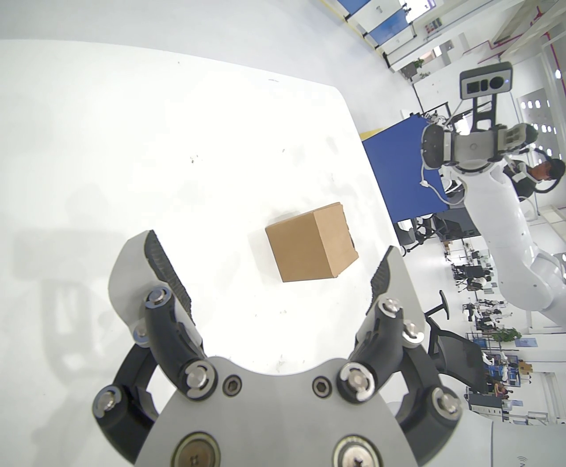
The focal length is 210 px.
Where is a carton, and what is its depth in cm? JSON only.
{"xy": [309, 248], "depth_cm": 26.5}
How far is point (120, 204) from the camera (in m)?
0.176
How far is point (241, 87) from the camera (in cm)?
31.9
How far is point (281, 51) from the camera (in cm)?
194.1
